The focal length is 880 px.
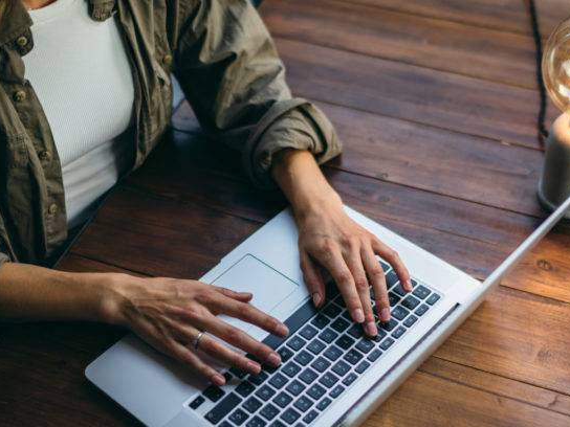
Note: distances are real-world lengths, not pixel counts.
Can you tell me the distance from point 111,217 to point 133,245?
0.06 meters

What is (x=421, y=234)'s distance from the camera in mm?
1066

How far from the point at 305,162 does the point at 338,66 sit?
0.91ft

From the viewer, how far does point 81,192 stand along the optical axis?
1.19 m

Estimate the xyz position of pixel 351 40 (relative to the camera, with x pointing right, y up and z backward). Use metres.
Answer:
(0.10, 0.27, -1.39)

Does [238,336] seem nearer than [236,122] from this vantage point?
Yes

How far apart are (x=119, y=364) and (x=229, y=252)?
0.20 metres

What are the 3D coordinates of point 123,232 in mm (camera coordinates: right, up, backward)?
(-199, -24, -1083)

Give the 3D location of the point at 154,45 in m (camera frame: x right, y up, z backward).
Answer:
(-0.17, 0.22, -1.16)

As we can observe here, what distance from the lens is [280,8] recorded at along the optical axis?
146 cm

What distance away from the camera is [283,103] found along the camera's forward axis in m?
1.15

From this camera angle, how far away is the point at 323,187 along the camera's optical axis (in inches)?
43.0

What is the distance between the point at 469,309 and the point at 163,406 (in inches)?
13.2

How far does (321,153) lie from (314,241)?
0.58 feet

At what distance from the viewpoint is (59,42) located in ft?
3.49

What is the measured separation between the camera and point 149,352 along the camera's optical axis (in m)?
0.92

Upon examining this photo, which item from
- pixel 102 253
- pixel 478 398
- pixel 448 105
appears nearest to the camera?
pixel 478 398

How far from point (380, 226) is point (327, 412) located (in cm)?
29

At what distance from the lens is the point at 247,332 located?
935 millimetres

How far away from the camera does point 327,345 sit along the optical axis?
92cm

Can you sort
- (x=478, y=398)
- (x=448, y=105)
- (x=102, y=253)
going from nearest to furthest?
(x=478, y=398), (x=102, y=253), (x=448, y=105)

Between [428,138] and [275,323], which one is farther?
[428,138]

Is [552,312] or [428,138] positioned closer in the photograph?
[552,312]
